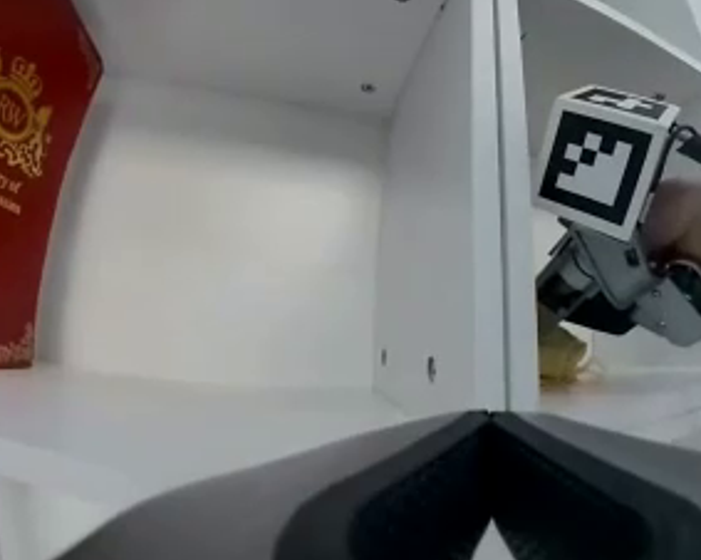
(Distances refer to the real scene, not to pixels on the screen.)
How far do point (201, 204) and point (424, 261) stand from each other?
9.93 inches

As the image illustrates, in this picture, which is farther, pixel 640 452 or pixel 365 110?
pixel 365 110

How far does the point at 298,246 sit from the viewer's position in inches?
15.10

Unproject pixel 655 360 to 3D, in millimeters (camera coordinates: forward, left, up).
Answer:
(311, -315, -100)

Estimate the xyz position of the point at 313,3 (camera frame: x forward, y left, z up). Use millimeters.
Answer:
(257, 43, 212)

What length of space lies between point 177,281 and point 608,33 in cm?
44.5

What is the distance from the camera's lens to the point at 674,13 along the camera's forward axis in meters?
0.251

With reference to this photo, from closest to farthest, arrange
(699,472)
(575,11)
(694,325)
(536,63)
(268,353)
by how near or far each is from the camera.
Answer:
(699,472)
(694,325)
(575,11)
(536,63)
(268,353)

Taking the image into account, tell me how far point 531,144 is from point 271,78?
0.317 meters

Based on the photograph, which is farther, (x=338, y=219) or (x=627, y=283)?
(x=338, y=219)

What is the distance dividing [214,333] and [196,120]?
0.216m

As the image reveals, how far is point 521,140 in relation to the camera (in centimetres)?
16.8

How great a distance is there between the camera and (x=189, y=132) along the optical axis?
38.3 cm

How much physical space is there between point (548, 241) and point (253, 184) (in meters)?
0.356

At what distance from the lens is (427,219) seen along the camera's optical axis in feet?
0.754

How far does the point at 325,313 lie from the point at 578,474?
1.051 feet

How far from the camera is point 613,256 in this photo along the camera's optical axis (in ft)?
0.536

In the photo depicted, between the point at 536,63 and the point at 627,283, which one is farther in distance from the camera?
the point at 536,63

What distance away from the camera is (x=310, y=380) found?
36.9cm

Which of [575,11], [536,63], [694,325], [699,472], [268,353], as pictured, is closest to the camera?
[699,472]

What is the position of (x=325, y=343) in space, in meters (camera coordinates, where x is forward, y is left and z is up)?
(0.374, 0.025, -0.061)

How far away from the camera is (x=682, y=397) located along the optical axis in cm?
16.6

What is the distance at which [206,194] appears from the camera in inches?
14.92
